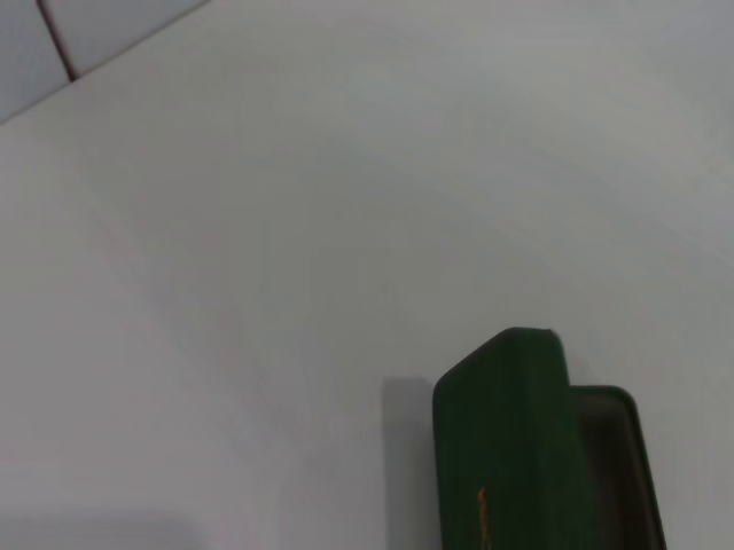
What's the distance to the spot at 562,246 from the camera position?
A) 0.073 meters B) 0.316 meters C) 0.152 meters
B

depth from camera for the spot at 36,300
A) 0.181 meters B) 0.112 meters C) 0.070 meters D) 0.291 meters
D

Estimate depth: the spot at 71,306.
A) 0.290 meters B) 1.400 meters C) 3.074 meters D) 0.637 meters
A

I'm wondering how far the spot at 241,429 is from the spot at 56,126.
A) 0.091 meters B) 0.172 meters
B

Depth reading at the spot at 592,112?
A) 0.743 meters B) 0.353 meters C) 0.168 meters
B

